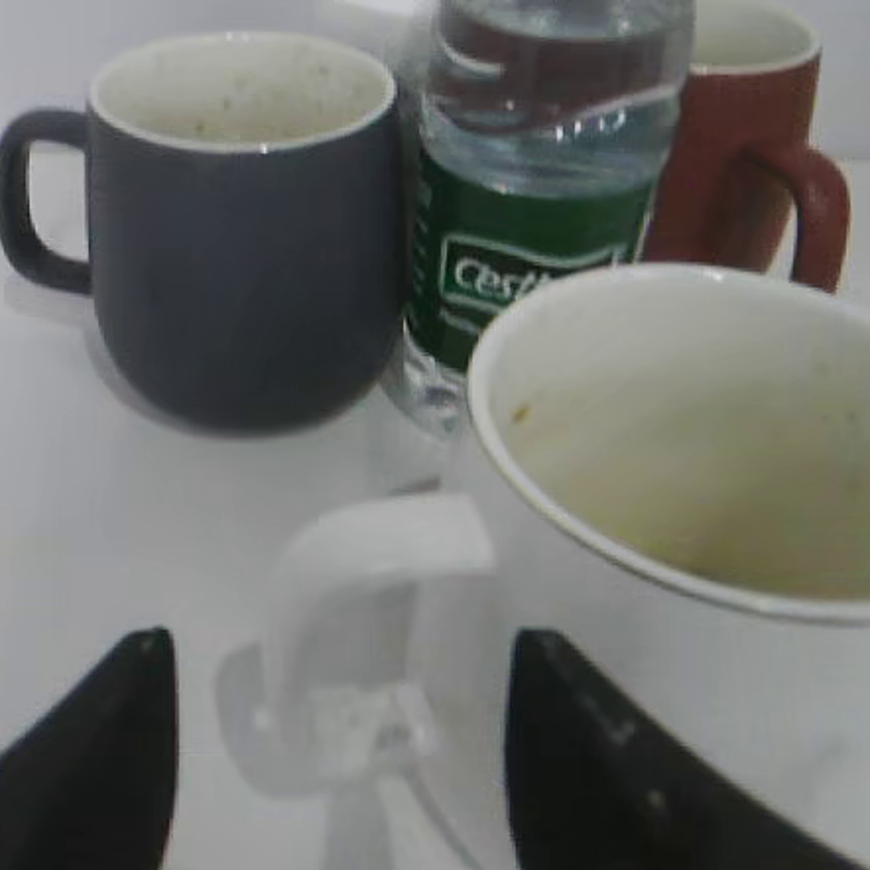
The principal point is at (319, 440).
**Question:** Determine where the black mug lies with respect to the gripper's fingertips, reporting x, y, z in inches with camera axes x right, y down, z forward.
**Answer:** (-0.8, -2.9, 4.4)

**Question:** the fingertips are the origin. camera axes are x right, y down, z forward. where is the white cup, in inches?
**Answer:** (2.8, -1.1, 2.8)

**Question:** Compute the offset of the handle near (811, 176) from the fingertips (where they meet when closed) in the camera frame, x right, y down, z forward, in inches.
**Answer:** (5.0, -4.1, 5.3)

